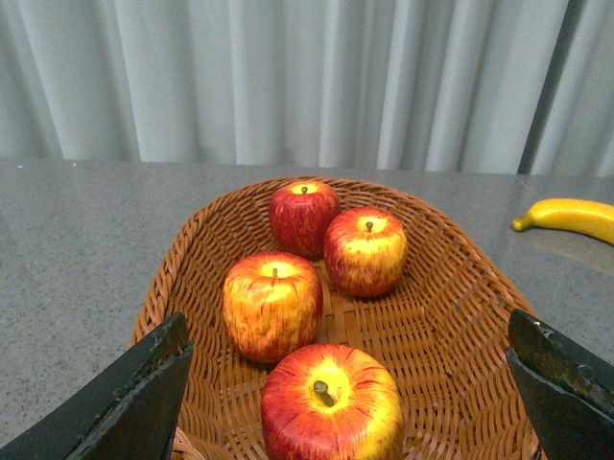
Q: Does the end effector have to travel left to line up with the apple basket @ 436,331? (yes/no)
A: No.
Q: State the distance between the gripper fingertips and the round red-streaked apple @ 331,402. I need it in centimeters.
A: 8.8 cm.
Q: Work out how far the apple basket @ 436,331 is from the camera's viewpoint. I need it in centimeters.
A: 29.6 cm.
Q: For the gripper to line up with the apple basket @ 436,331, what vertical move in the gripper's frame is needed? I need it in centimeters.
A: 14.3 cm down.
